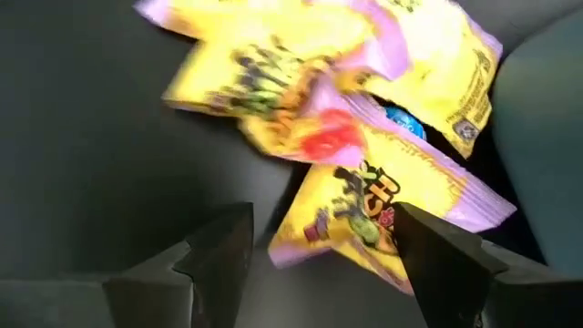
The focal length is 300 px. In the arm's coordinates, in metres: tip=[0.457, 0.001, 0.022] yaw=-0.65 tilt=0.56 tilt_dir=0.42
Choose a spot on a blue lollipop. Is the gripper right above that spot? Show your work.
Blue lollipop: at (400, 120)
Where the gripper would land: (324, 215)
Gap right in the image: about 0.031 m
Gap up in the image: about 0.037 m
Image right, in the arm's axes = (cos(yaw), sin(yaw)) = (cos(-0.65), sin(-0.65)) = (0.796, -0.605)
Image up, in the arm's axes = (-sin(yaw), cos(yaw)) = (0.605, 0.796)
Move = gap right * image right + gap up * image up = 0.031 * (0.796, -0.605) + 0.037 * (0.605, 0.796) = (0.047, 0.011) m
Target = tip + move = (0.457, 0.001) + (0.047, 0.011) = (0.504, 0.012) m
Distance to move = sqrt(0.047^2 + 0.011^2) = 0.048 m
Lined up (within 0.02 m)? 0.048 >= 0.02, so no
